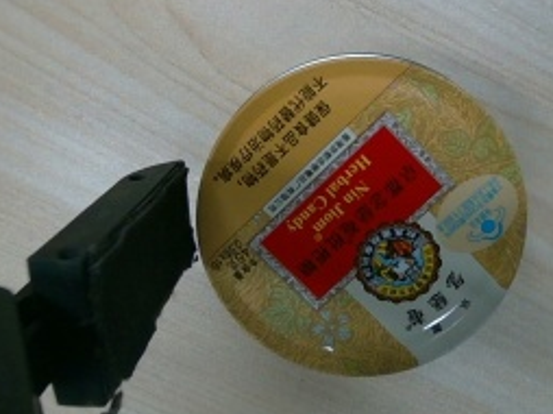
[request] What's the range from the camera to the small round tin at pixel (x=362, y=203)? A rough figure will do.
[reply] 0.10 meters
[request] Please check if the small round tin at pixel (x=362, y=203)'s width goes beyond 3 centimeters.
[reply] Yes
